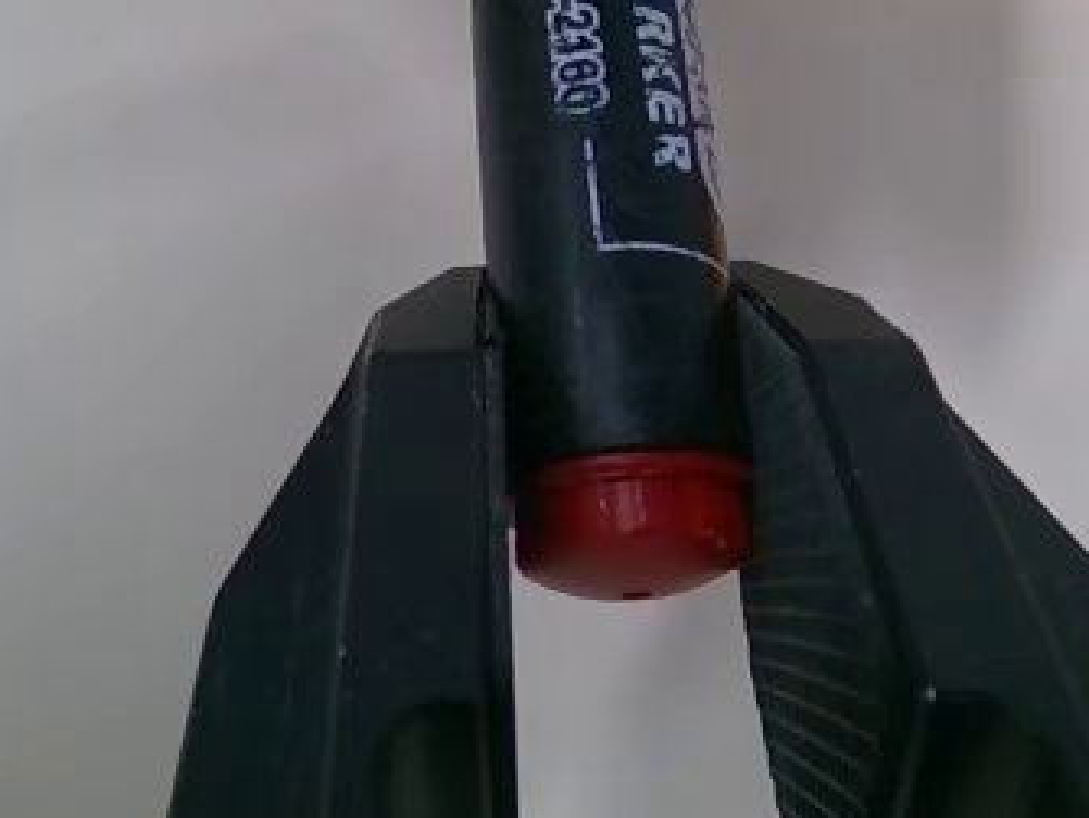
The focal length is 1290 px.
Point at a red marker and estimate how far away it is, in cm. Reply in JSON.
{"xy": [598, 167], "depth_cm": 9.4}
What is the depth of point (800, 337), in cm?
8.2
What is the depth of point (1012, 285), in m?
0.214
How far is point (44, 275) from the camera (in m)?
0.167
